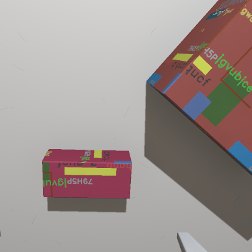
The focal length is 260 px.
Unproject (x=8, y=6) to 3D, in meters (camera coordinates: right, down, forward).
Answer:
(-0.104, -0.106, 0.226)

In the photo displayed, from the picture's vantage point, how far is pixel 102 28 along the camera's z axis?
23.9cm

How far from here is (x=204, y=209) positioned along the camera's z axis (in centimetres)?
30.2

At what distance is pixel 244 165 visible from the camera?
0.678ft

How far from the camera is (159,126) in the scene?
270mm

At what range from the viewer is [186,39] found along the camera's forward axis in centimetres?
23.8

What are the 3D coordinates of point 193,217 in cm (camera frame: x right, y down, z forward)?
(7.5, 10.3, 30.4)

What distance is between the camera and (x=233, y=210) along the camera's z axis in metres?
0.30

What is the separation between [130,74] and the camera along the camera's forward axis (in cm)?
25.3

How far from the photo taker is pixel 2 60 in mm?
238

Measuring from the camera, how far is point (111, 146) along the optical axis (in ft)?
0.89

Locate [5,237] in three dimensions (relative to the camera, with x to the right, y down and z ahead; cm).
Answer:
(-13.6, 12.6, 29.2)
